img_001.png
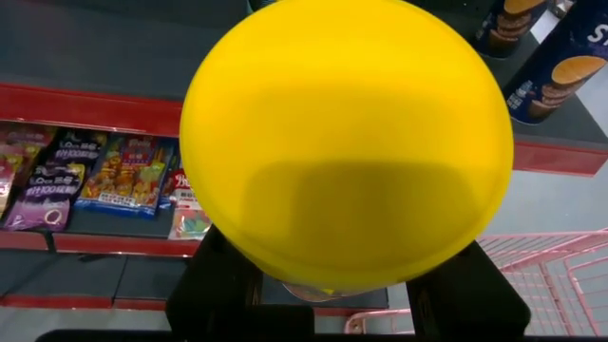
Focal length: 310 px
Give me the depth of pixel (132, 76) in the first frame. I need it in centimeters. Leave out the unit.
35

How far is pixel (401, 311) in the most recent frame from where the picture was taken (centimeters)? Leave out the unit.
101

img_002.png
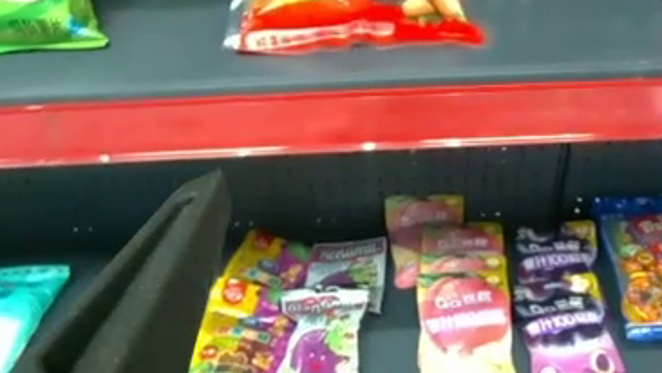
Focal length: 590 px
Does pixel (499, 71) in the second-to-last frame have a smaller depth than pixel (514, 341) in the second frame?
Yes.

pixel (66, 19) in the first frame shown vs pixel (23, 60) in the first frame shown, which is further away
pixel (66, 19) in the first frame shown

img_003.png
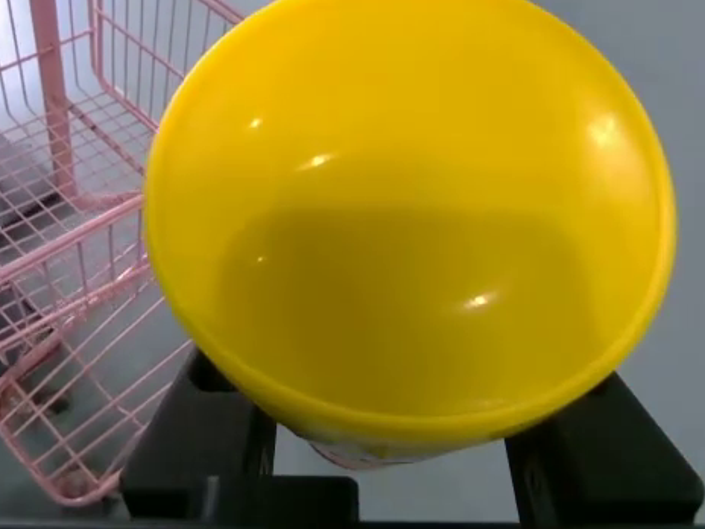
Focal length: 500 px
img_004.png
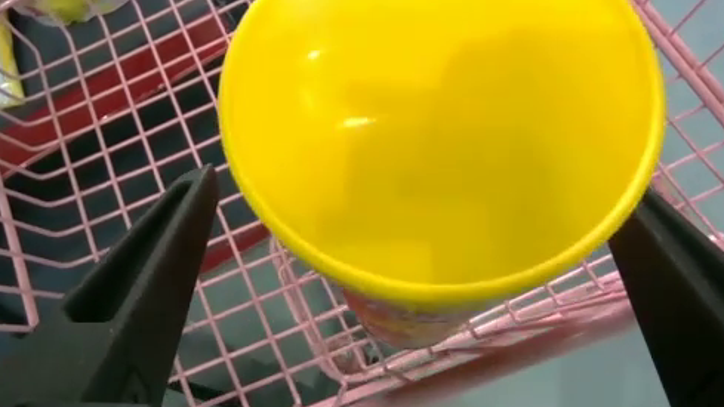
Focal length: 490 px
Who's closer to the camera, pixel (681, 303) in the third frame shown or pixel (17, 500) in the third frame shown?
pixel (17, 500) in the third frame shown

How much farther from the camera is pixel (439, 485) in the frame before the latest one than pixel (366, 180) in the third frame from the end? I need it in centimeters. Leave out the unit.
21

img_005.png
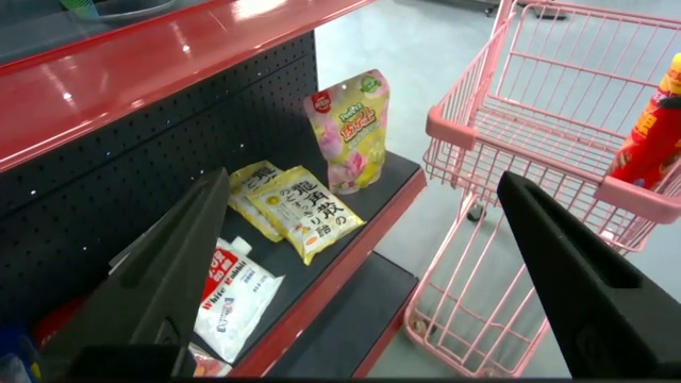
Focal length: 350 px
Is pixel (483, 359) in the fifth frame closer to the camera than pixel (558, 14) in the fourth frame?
No.

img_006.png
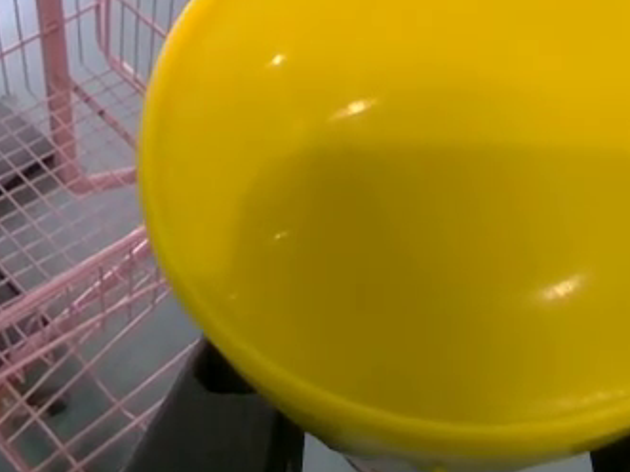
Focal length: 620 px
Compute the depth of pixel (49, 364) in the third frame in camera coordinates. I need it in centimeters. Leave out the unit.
97

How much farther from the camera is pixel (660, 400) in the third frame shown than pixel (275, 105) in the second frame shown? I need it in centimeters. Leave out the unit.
83

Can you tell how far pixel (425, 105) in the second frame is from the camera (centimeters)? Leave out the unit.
38

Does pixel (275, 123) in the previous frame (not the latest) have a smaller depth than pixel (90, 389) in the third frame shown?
Yes.

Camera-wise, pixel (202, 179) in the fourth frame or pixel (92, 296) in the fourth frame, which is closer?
pixel (92, 296) in the fourth frame

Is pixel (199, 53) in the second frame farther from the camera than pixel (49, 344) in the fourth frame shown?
Yes.

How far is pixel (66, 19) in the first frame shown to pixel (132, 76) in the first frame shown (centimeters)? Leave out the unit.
15

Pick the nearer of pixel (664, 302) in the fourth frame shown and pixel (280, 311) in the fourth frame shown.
pixel (664, 302) in the fourth frame shown

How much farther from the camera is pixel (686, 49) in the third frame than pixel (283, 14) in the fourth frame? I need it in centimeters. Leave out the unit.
208

